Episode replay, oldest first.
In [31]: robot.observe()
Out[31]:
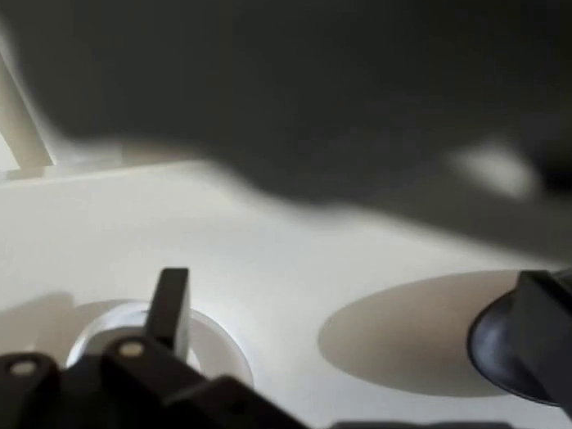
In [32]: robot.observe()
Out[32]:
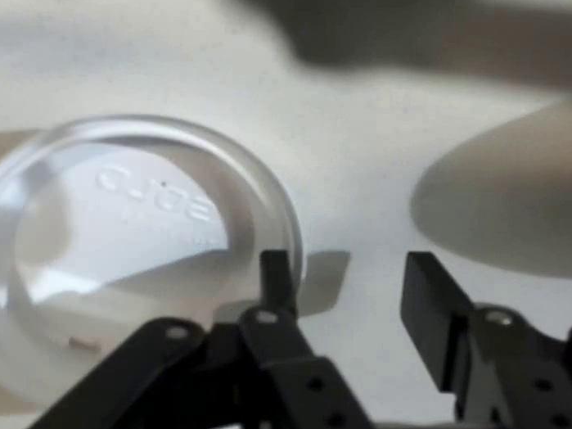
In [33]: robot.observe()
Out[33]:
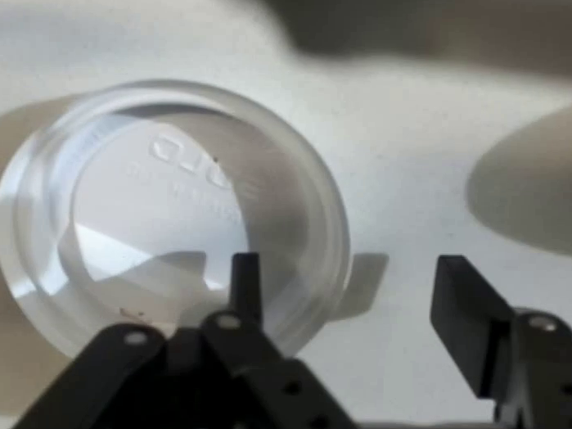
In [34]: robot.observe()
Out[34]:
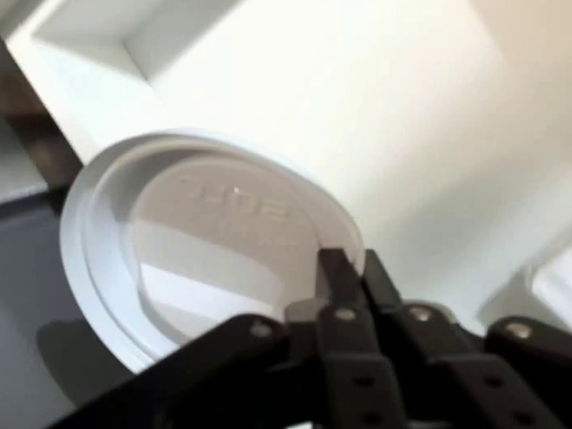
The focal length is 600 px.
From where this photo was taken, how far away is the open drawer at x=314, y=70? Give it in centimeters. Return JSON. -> {"answer_cm": 30.3}
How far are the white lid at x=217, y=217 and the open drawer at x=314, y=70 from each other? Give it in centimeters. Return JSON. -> {"answer_cm": 14.0}
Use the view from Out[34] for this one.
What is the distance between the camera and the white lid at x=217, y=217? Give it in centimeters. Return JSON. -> {"answer_cm": 18.9}
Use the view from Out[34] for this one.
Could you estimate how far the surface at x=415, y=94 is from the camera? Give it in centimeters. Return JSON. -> {"answer_cm": 29.4}
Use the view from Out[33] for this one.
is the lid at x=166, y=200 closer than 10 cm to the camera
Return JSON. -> {"answer": false}
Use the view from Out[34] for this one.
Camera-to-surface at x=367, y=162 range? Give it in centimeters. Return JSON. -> {"answer_cm": 30.8}
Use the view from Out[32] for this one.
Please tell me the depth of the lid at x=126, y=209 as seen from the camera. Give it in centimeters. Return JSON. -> {"answer_cm": 16.9}
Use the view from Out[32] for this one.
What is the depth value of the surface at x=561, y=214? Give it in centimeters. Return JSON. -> {"answer_cm": 18.2}
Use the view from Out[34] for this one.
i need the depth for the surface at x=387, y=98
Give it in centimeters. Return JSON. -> {"answer_cm": 29.8}
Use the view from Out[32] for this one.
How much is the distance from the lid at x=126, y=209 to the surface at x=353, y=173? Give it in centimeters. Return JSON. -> {"answer_cm": 6.6}
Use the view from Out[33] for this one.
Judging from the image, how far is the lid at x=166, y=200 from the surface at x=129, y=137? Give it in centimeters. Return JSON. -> {"answer_cm": 2.0}
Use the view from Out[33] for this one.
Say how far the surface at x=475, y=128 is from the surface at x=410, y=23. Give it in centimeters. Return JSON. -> {"answer_cm": 3.4}
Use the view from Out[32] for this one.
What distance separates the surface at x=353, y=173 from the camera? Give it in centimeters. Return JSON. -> {"answer_cm": 17.2}
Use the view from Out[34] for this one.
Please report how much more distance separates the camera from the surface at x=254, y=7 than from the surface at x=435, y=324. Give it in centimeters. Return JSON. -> {"answer_cm": 17.7}
